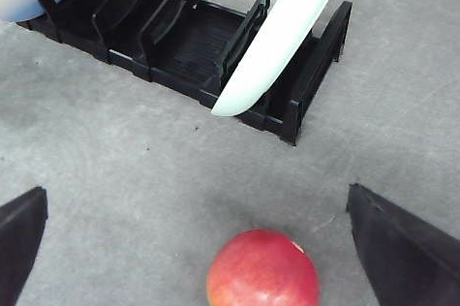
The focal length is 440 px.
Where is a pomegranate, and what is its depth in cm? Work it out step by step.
Location: (261, 276)
Opposite edges: (206, 279), (317, 279)
Span in pixels = 317 - 206 = 111 px
Actual span ≈ 7.8 cm
Depth = focal length · actual span / span in pixels = 440 · 7.8 / 111 = 30.9 cm
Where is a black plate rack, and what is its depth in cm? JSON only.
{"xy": [184, 43], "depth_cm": 49.4}
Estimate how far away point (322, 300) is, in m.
0.35
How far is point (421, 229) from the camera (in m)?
0.10
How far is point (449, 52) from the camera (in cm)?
44.1
